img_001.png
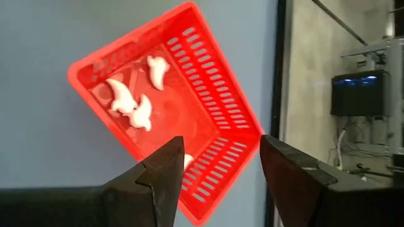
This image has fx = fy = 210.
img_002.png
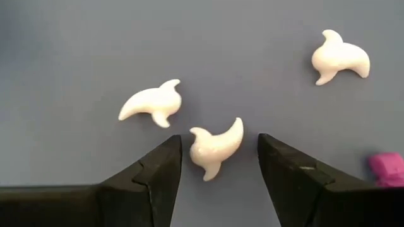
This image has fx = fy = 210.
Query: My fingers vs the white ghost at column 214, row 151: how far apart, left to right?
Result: 0.4 centimeters to the left.
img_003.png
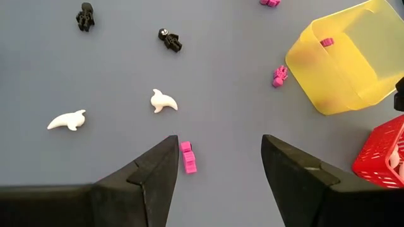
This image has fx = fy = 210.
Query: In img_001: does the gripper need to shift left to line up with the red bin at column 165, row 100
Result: Yes.
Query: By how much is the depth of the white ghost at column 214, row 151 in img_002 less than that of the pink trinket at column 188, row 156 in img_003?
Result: 11.4 centimeters.
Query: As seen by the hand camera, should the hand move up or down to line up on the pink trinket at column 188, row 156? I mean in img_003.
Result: Down.
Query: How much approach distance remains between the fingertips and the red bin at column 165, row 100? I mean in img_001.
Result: About 10.4 centimeters.
